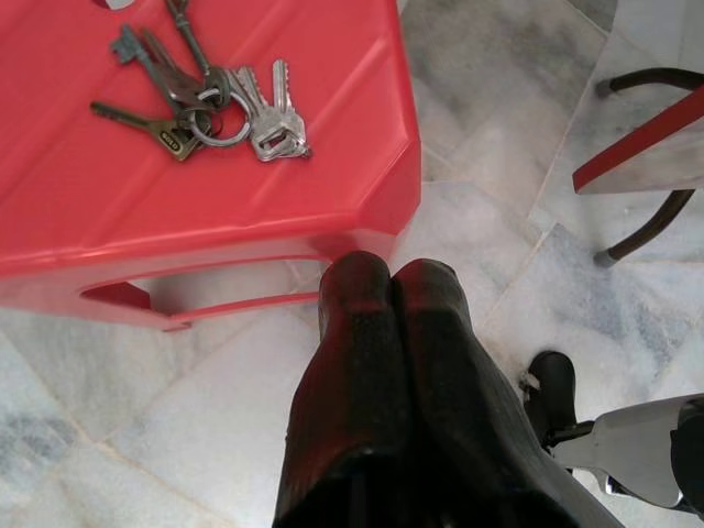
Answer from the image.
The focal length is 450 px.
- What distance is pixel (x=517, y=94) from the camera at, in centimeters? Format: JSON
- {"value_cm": 70.0}
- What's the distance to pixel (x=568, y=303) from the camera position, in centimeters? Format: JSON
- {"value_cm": 67.3}
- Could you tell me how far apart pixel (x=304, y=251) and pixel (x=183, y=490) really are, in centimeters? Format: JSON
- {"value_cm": 52.7}
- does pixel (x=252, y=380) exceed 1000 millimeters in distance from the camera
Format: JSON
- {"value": false}
